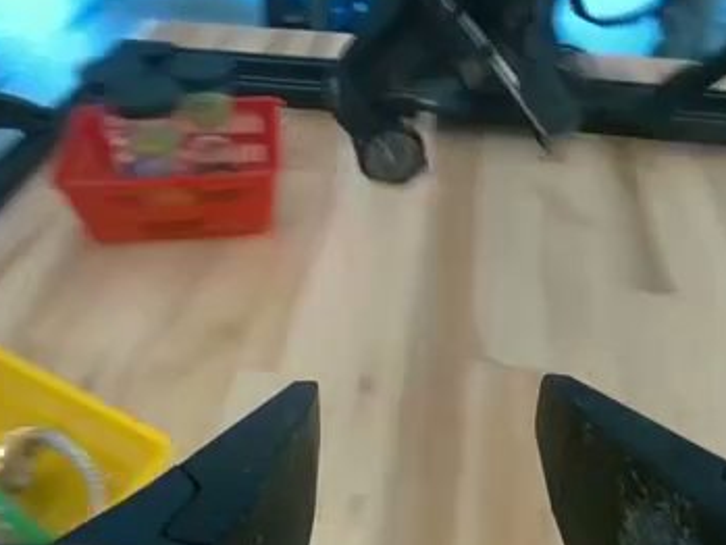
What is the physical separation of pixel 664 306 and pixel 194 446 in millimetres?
302

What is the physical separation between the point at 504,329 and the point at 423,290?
6.0 cm

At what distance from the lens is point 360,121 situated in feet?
1.216

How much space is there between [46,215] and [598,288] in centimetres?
39.9

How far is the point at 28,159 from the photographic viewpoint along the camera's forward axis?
54.5 cm

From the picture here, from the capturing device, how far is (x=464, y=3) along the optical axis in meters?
0.331

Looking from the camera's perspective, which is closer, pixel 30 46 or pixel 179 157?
pixel 179 157

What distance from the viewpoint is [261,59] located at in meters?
0.691

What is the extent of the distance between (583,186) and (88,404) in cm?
40.5

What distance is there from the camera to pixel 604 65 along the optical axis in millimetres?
702

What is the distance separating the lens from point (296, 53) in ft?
2.395

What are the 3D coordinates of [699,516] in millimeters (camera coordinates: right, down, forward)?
(32, 23, 62)

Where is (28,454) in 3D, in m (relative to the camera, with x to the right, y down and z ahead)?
(-0.153, 0.083, 0.307)

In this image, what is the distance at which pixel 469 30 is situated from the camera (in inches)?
13.10

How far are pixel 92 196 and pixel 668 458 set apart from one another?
43.1cm

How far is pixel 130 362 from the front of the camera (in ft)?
1.290

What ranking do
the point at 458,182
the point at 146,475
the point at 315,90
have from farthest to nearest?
the point at 315,90
the point at 458,182
the point at 146,475

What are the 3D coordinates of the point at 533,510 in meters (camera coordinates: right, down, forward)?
(0.083, 0.115, 0.321)

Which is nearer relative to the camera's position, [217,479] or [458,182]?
[217,479]

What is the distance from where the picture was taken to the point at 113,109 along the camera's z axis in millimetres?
429

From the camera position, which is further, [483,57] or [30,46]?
[30,46]

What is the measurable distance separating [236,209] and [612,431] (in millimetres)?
403

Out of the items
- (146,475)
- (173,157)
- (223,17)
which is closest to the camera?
(146,475)
